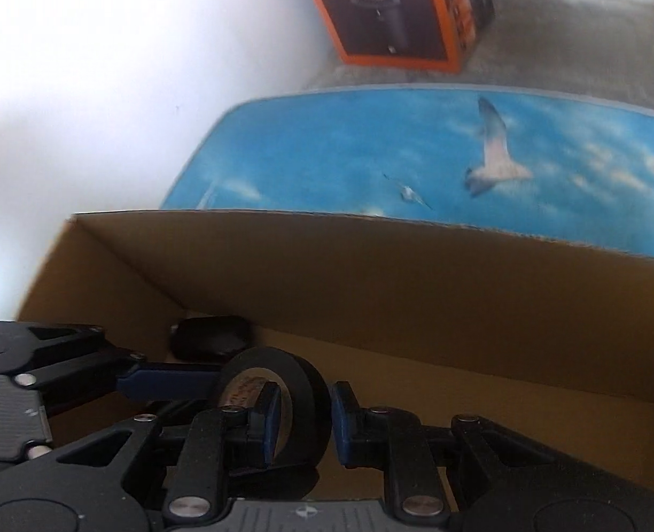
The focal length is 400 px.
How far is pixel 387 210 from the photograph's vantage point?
0.881ft

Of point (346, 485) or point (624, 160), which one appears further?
point (624, 160)

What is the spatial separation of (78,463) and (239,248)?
4.64 inches

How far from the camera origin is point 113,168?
0.78 metres

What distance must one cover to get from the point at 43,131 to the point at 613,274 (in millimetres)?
874

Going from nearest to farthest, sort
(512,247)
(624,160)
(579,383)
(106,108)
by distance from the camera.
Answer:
1. (512,247)
2. (579,383)
3. (624,160)
4. (106,108)

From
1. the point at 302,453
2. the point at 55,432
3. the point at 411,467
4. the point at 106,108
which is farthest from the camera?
the point at 106,108

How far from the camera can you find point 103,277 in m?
0.21

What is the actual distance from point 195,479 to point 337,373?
159 mm

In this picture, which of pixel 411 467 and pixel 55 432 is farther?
pixel 55 432

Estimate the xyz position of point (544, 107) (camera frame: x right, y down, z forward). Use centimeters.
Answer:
(17.4, -13.0, 26.9)

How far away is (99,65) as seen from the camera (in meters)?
0.68

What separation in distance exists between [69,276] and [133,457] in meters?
0.17

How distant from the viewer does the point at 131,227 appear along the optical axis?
18.4 cm

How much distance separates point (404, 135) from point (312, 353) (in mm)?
185

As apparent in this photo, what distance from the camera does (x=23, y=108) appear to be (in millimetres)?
568

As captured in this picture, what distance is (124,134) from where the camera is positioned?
78.3 centimetres

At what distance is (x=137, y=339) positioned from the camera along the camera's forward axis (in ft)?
0.77

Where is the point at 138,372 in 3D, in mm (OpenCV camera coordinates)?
(-84, 47, 160)

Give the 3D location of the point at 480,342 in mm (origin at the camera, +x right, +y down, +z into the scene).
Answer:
(67, 32, 163)

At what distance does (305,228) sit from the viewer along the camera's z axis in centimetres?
14.0

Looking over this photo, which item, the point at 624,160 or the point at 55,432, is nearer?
the point at 55,432

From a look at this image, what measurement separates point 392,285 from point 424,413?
0.265 feet
